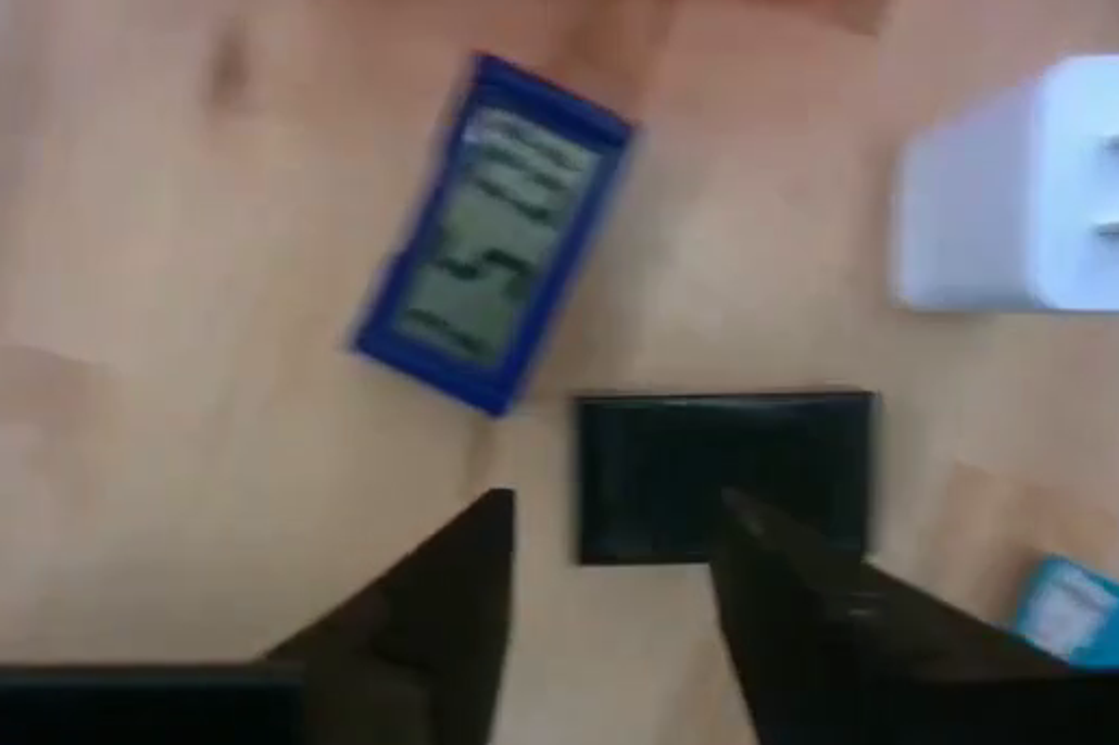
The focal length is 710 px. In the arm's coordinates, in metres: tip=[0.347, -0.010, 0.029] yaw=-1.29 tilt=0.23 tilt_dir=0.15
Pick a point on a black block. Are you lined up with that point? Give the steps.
Black block: pixel (724, 474)
Where the gripper would land: (601, 472)
Error right in the picture ≈ 0.025 m
Error up in the picture ≈ -0.001 m
Picture right, in the arm's axes = (cos(yaw), sin(yaw)) = (cos(-1.29), sin(-1.29)) = (0.277, -0.961)
Picture up, in the arm's axes = (-sin(yaw), cos(yaw)) = (0.961, 0.277)
Move = error right · picture right + error up · picture up = 0.025 · (0.277, -0.961) + (-0.001) · (0.961, 0.277) = (0.006, -0.024) m
New position = tip + move = (0.347, -0.010) + (0.006, -0.024) = (0.353, -0.034) m
Length of the move = √(0.006² + (-0.024)²) = 0.025 m
Lined up (within 0.02 m)? 0.025 ≥ 0.02, so no
